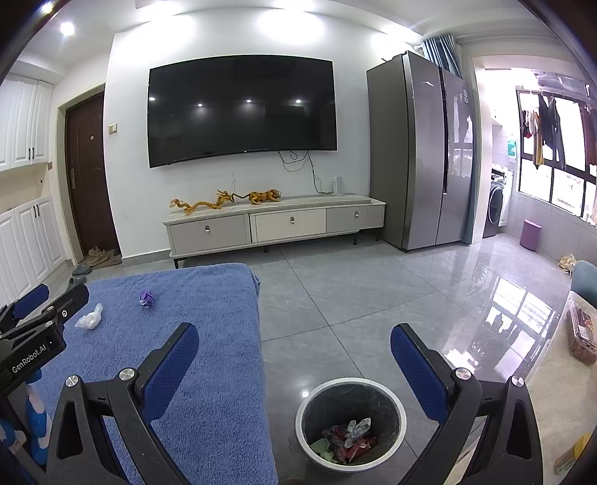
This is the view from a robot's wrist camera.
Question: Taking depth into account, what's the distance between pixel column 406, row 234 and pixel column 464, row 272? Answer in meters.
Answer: Around 0.61 meters.

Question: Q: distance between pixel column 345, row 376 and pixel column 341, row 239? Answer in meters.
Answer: Around 1.49 meters.

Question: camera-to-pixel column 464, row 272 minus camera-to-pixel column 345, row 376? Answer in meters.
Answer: Around 0.67 meters.

